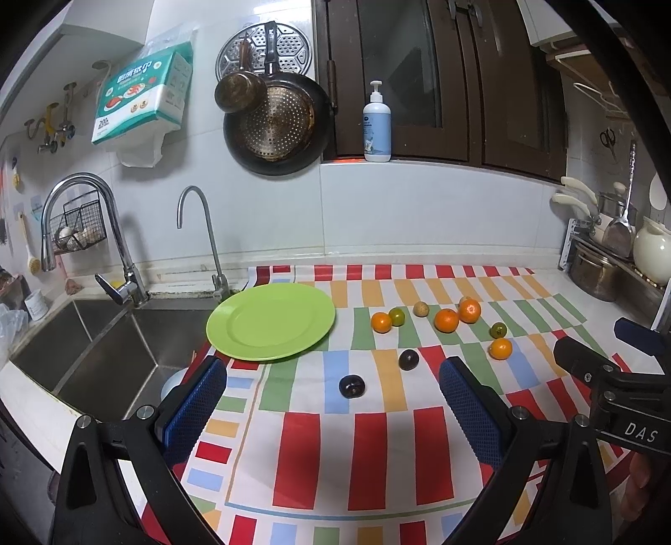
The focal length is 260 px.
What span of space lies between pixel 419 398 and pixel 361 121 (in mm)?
558

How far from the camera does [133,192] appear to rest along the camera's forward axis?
50.0 centimetres

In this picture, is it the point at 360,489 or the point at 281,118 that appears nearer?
the point at 360,489

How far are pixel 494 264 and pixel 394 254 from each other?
0.914ft

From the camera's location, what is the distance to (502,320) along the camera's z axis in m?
0.394

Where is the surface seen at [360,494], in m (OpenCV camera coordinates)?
(0.026, 0.193, 0.179)

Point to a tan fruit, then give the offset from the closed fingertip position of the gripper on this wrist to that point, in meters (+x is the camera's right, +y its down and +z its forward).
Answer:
[420, 309], offset (0.149, 0.007, 0.287)

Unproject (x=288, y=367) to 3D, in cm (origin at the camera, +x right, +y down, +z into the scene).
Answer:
(-6.0, 11.3, 33.7)

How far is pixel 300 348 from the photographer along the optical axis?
0.345m

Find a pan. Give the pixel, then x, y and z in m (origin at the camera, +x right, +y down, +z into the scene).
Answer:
(277, 126), at (-0.104, -0.301, 0.414)

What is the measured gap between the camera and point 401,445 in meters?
0.223

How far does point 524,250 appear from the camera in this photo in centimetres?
56.3

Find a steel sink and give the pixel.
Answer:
[97, 344]

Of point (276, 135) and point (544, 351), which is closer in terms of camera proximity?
point (544, 351)

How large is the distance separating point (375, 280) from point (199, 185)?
457 mm

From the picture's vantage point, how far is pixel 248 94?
0.346 meters

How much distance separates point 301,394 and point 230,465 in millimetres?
125

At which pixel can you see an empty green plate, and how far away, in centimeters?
[271,321], 43.0 centimeters

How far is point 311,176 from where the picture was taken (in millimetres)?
504

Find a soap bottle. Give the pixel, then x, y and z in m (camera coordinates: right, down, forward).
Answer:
(376, 126), at (0.091, -0.327, 0.454)

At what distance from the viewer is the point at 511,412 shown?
0.199 ft

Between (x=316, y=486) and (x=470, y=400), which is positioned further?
(x=316, y=486)
